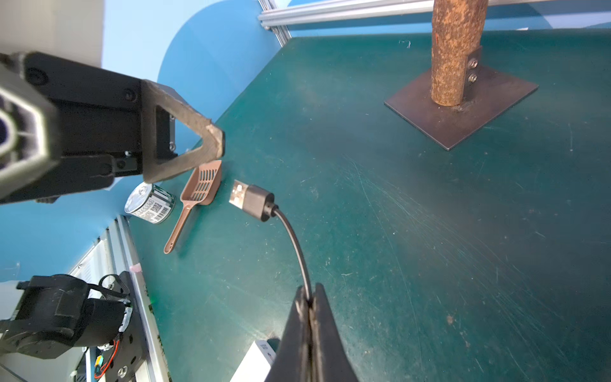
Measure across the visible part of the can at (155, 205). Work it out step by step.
Physical size ≈ 9.9 cm
Opposite edges: (130, 194), (170, 211)
Apparent size = √((170 − 130)² + (211 − 194)²) = 43 px
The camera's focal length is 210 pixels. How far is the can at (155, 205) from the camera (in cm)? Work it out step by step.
Distance from the camera = focal length × physical size ÷ apparent size = 210 × 9.9 ÷ 43 = 48.3 cm
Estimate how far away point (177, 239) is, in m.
0.451
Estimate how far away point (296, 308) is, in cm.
8.5
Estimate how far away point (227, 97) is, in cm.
68.9
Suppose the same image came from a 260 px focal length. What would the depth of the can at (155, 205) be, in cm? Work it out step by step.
Distance from the camera = focal length × physical size ÷ apparent size = 260 × 9.9 ÷ 43 = 59.9 cm
